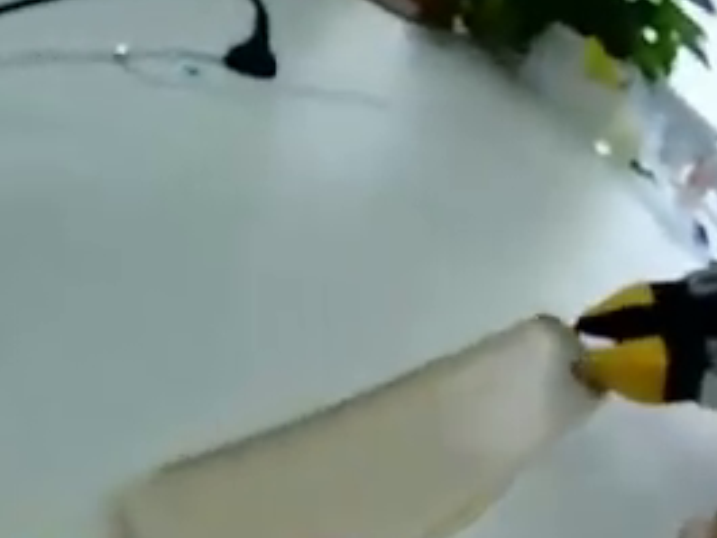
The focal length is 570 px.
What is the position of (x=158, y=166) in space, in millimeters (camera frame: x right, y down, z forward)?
(-86, -47, 235)

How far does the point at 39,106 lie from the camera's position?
23.1 centimetres

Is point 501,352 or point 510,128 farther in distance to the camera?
point 510,128

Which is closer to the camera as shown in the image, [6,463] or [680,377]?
[6,463]

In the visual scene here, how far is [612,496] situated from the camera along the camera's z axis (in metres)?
0.216

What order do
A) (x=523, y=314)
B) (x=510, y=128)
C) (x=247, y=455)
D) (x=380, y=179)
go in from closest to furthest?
(x=247, y=455)
(x=523, y=314)
(x=380, y=179)
(x=510, y=128)

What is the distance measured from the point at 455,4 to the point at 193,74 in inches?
30.74

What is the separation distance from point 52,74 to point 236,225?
147 millimetres

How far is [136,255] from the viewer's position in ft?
0.615

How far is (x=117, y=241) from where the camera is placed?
0.187 m

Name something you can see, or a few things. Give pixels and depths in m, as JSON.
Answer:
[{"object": "long cream case lid", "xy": [366, 466], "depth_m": 0.166}, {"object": "desk socket", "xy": [244, 58], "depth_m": 0.355}]

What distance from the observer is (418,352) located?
0.221 m

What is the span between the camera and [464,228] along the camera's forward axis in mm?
330

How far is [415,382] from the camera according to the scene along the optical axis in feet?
0.675

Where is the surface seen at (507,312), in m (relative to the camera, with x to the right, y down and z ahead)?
(0.077, 0.021, 0.281)

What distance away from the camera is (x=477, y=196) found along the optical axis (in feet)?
1.252

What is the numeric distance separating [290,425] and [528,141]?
1.695ft

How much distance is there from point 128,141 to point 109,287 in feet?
0.325
